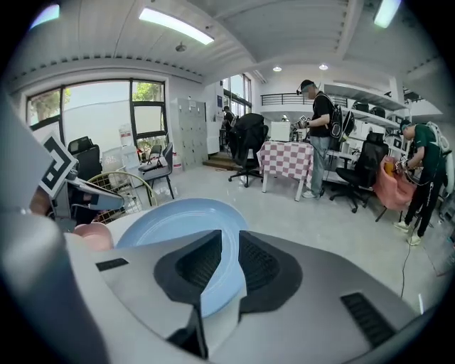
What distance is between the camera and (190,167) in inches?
110.72

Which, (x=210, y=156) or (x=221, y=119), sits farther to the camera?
(x=221, y=119)

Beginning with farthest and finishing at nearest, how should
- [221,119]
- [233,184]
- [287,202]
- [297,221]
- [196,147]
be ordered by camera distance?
[221,119] > [196,147] > [233,184] > [287,202] > [297,221]

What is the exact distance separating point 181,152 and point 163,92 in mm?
1801

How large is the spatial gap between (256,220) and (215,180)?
47.78 inches

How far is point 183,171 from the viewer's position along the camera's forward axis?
260.8 centimetres

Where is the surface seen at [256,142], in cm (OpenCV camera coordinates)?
(38.1, -52.7, 145.6)

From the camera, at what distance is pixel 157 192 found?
1673mm

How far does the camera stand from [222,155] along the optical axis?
3216 mm

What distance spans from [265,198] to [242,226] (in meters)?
1.355

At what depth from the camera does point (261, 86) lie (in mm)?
4400

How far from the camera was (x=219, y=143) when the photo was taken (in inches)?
142.25

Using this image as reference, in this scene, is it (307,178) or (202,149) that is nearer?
(307,178)

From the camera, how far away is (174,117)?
225.3cm

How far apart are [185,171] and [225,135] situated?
2.415 m

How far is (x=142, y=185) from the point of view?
1915 mm

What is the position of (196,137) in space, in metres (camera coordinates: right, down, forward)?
(-0.884, -1.124, 2.744)

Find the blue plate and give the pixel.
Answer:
(171, 220)
